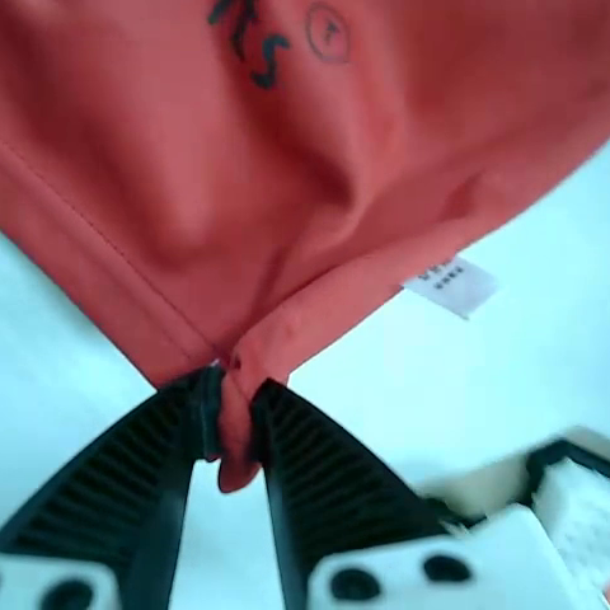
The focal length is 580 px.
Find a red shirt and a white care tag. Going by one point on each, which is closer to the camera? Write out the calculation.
Red shirt: pixel (275, 167), depth: about 14.9 cm
White care tag: pixel (451, 284), depth: about 17.6 cm
Depths: 14.9 < 17.6
Answer: red shirt
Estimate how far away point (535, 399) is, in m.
0.205
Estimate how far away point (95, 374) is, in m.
0.178
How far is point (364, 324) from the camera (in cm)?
17.9
